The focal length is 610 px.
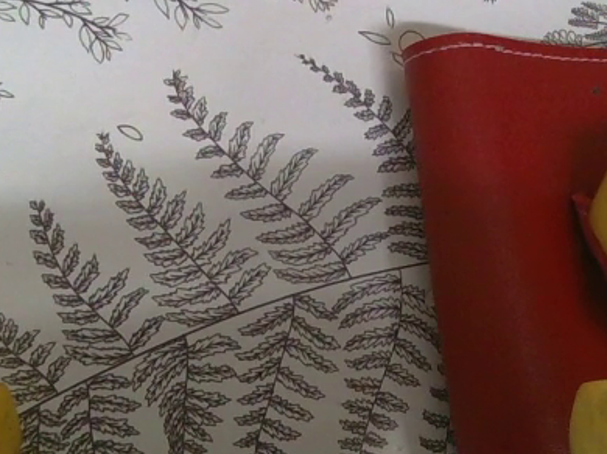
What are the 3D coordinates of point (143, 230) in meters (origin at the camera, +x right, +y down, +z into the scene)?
(-0.032, 0.001, 0.120)

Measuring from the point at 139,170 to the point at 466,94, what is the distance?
70 millimetres

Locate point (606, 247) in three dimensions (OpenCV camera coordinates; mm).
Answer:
(64, 4, 127)

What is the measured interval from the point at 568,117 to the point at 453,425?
74 millimetres

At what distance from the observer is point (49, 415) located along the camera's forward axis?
112 millimetres

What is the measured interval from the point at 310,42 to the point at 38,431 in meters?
0.095

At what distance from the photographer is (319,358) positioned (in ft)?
0.415

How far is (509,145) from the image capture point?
0.429 feet

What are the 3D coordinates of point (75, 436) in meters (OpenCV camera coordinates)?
(-0.042, 0.038, 0.113)

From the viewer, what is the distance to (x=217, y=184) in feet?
0.411

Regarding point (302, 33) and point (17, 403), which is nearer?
point (17, 403)

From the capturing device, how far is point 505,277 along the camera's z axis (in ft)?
0.406

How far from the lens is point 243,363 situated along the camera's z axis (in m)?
0.123

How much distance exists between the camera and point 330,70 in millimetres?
134

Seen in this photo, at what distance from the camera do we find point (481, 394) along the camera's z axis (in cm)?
12.2

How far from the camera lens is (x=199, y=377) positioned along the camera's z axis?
120mm

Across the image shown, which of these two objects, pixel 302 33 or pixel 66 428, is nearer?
pixel 66 428

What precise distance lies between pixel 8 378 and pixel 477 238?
3.68 inches

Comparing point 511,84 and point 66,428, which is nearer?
point 66,428

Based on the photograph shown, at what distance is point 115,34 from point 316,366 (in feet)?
0.262

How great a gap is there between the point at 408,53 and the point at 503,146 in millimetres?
29
